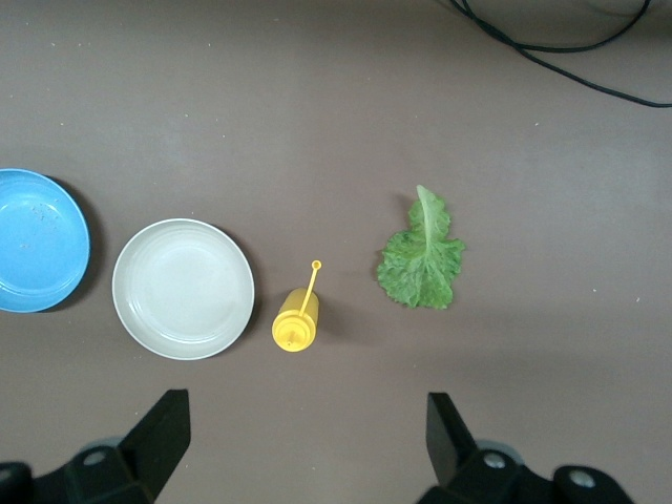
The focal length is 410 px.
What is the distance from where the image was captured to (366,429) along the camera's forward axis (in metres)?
0.603

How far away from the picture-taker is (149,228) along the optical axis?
0.550 m

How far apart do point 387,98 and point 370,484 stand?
0.566 meters

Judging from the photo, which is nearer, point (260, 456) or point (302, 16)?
point (302, 16)

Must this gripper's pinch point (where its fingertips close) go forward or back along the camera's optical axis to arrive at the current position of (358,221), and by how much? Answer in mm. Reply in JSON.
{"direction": "forward", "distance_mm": 409}

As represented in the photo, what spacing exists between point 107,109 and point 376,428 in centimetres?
59.7

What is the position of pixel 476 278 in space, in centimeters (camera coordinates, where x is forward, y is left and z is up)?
(57.9, -19.6, -3.6)

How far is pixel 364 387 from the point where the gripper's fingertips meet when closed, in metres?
0.457

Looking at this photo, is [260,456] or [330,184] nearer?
[330,184]

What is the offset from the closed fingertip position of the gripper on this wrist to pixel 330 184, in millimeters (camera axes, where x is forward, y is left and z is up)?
(403, 1, 156)

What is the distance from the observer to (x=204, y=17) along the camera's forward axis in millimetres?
546

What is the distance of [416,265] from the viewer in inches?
21.93

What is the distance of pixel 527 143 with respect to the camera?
0.558m

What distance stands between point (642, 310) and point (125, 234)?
0.750m

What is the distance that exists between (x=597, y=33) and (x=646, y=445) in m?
0.597

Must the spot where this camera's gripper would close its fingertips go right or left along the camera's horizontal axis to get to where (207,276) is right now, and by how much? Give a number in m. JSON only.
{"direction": "left", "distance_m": 0.176}

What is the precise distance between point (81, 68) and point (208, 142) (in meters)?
0.201

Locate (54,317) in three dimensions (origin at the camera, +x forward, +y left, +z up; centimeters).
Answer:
(59.0, 41.7, -9.4)

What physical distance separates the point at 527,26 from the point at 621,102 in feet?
0.543

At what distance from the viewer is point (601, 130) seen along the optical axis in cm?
55.6

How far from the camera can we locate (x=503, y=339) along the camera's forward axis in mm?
587

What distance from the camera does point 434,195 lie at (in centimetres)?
53.7

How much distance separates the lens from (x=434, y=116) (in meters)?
0.556

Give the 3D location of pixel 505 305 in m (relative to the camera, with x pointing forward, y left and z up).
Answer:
(0.582, -0.240, -0.074)

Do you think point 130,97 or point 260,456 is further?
point 260,456
